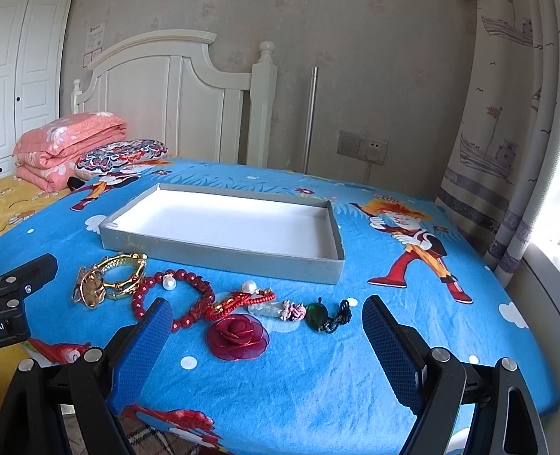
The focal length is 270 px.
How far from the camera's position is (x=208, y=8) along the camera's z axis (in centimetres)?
85.5

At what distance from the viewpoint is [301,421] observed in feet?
0.468

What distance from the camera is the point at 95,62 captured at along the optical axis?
43.29 inches

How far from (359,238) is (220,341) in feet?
0.890

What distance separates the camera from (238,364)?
0.181m

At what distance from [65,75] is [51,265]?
2.378m

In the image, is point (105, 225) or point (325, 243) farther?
point (325, 243)

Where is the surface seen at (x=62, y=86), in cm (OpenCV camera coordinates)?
(-179.1, -119.9, 141.0)

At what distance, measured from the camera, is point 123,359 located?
65 millimetres

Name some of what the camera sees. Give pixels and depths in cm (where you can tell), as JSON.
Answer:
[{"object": "dark red bead bracelet", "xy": [181, 291]}, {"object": "white floor", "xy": [227, 223], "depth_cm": 37.7}, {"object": "curtain", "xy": [524, 119]}, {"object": "green pendant", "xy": [316, 315], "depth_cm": 23.2}, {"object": "gold bangle", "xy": [118, 276]}]

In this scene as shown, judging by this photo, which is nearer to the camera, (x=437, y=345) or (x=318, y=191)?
(x=437, y=345)

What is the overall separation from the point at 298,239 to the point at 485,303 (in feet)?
0.920

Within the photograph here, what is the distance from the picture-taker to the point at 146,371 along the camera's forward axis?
0.253 feet

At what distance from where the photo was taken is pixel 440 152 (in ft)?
2.573

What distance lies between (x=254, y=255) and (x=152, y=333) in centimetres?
18.2

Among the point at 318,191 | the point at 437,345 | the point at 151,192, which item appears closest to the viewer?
the point at 437,345

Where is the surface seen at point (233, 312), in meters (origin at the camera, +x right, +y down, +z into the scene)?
(-0.042, 0.077, 0.231)

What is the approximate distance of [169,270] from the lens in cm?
25.6
